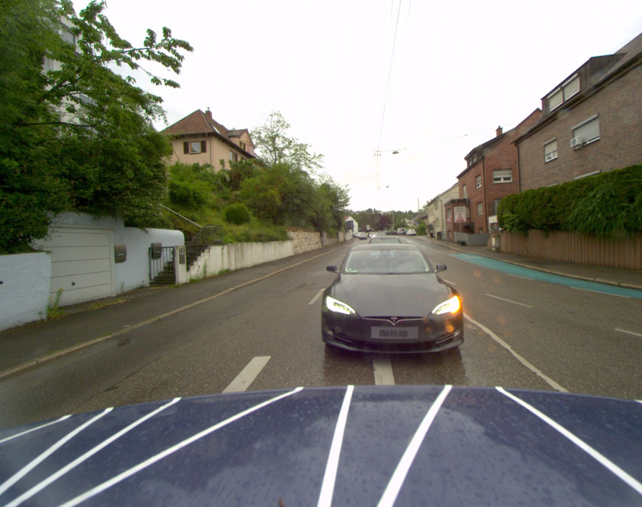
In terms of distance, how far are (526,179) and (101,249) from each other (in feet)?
81.5

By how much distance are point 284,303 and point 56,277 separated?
19.7 feet

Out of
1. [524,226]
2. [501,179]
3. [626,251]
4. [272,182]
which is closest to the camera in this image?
[626,251]

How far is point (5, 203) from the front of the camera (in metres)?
6.14

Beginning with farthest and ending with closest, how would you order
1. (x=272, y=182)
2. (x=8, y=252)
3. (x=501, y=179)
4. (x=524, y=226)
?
(x=501, y=179), (x=272, y=182), (x=524, y=226), (x=8, y=252)

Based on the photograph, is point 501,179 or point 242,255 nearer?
point 242,255

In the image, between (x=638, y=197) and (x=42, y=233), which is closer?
(x=42, y=233)

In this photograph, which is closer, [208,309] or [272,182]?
[208,309]

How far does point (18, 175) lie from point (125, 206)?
3.28m

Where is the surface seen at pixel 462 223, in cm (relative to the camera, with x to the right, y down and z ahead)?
(1669, -353, 3203)

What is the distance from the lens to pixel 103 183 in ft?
30.4

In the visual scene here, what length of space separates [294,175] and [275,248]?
11.5 meters

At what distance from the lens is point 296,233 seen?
26.5 m

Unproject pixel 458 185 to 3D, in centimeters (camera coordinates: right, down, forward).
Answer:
(2100, -1028, 4113)

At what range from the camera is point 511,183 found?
25648mm

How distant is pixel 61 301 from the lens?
854cm

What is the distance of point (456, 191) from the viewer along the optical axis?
41.3 m

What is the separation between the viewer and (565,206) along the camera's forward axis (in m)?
11.9

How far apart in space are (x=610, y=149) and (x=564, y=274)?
7507 mm

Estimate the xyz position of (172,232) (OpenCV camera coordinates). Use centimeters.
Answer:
(-628, -93, 1324)

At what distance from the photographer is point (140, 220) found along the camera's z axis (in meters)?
9.75

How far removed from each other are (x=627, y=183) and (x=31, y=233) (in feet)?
57.7

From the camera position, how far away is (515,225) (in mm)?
16184
